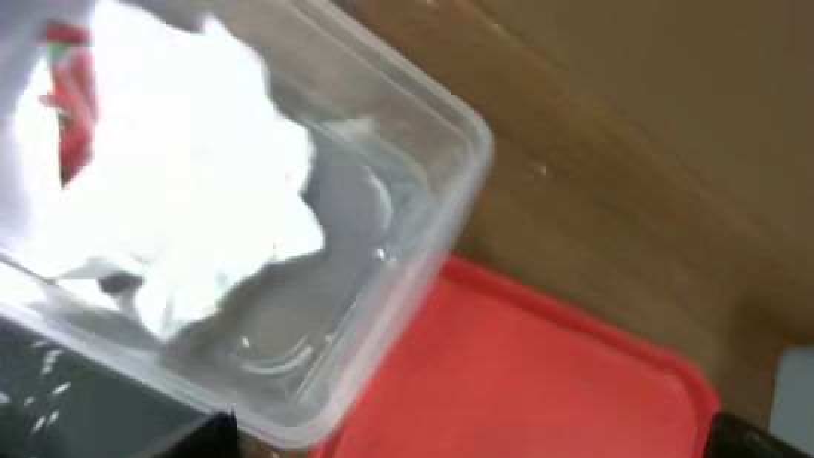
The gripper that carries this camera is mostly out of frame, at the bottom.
Prompt: The tub @ (x=423, y=193): left or right of the hand?
Response: Left.

Prompt: How far to go forward till I'm level with the tub @ (x=423, y=193)?
Response: 0.251m.

Prompt: How far are the gripper fingertips from the white napkin @ (x=192, y=171)?
Response: 0.246m.

Prompt: Left/right offset of the red-and-white wrapper @ (x=64, y=91) with respect to the end effector?
Response: Left: 0.218m.

Prompt: Determine if the end effector, advanced 0.4m along its pointing direction, would still be short of the red-and-white wrapper @ (x=64, y=91).
Response: Nope.

